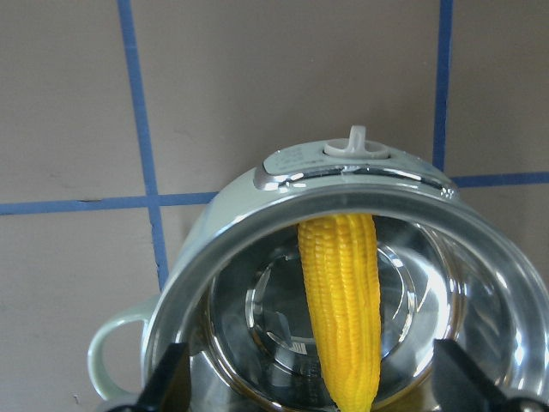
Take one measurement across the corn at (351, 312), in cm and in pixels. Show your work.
True size ≈ 4.4 cm
Endpoints: (310, 316), (379, 311)
Apparent size = √((379 − 310)² + (316 − 311)²) = 69 px
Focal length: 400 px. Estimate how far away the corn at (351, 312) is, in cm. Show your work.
Distance = focal length × true size / apparent size = 400 × 4.4 / 69 = 25.5 cm
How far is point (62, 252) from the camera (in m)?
0.333
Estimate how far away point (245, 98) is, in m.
0.300
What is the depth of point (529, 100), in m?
0.302
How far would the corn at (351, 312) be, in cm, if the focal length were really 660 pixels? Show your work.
Distance = focal length × true size / apparent size = 660 × 4.4 / 69 = 42.1 cm
